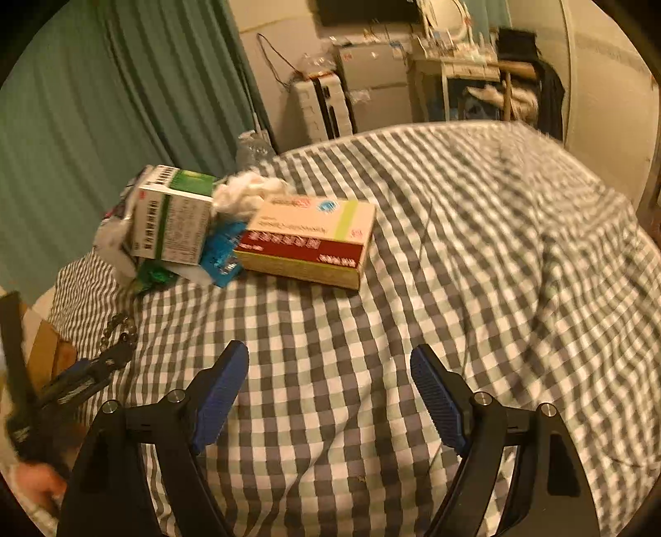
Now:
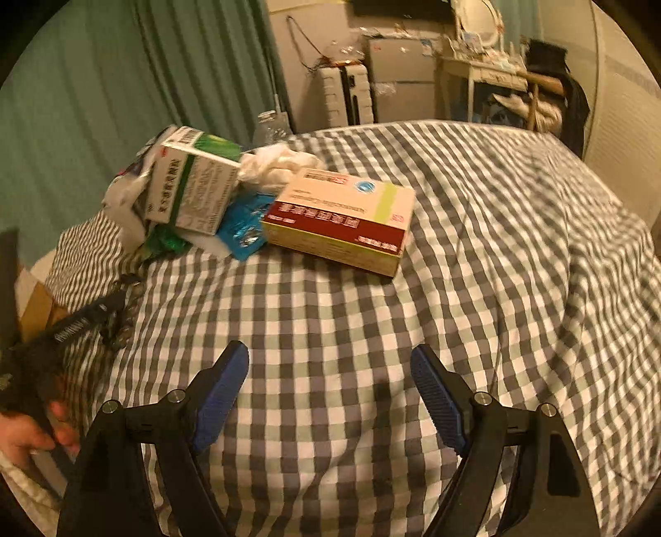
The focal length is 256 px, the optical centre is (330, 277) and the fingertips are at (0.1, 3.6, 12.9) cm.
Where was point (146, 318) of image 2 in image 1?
[144, 346]
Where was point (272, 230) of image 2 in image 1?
[245, 257]
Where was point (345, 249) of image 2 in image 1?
[310, 268]
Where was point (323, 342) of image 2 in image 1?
[297, 355]
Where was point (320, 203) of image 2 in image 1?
[285, 228]
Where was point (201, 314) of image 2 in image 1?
[191, 339]
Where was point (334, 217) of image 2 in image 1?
[297, 240]
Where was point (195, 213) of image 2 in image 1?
[177, 247]
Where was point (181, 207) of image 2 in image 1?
[165, 242]
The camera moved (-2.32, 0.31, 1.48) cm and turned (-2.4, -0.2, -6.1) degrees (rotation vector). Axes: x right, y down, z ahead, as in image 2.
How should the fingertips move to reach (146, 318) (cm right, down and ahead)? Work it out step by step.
In image 1: (144, 346)
Lens distortion: too large to triangulate
Depth ≈ 18.9 cm
Right of the camera ≈ -16.9 cm
Down from the camera ≈ 3.8 cm
Offset = (right, down, depth) - fingertips = (-16.9, 3.8, 18.9) - (0.1, 3.6, 12.9) = (-17.0, 0.2, 6.0) cm
Between the fingers? no
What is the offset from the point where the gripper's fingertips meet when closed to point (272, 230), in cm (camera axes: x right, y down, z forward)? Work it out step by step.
In image 1: (245, 257)
Lens distortion: too large to triangulate
Depth ≈ 18.3 cm
Right of the camera ≈ -4.2 cm
Down from the camera ≈ -3.5 cm
Offset = (right, down, depth) - fingertips = (-4.2, -3.5, 18.3) - (0.1, 3.6, 12.9) = (-4.3, -7.1, 5.4) cm
Between the fingers? no
